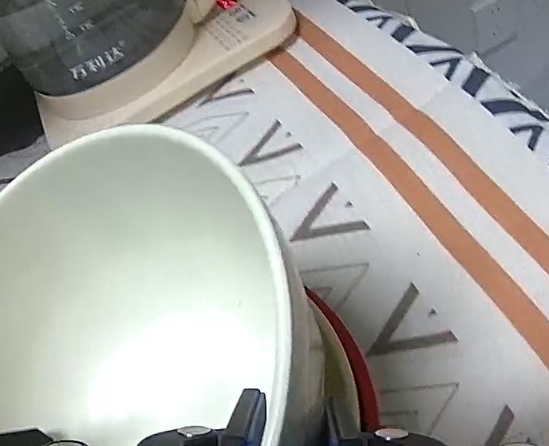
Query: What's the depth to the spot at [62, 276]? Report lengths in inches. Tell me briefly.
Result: The distance from the camera to the spot at [62, 276] is 7.4 in.
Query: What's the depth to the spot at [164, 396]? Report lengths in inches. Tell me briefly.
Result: The distance from the camera to the spot at [164, 396] is 7.3 in.
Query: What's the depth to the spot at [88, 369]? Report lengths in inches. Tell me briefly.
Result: The distance from the camera to the spot at [88, 369] is 7.6 in.
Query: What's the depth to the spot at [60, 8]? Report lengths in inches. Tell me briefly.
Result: The distance from the camera to the spot at [60, 8] is 14.5 in.
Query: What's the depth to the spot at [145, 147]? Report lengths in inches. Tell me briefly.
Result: The distance from the camera to the spot at [145, 147] is 6.2 in.
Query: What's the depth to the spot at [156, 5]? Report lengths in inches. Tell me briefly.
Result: The distance from the camera to the spot at [156, 5] is 16.4 in.
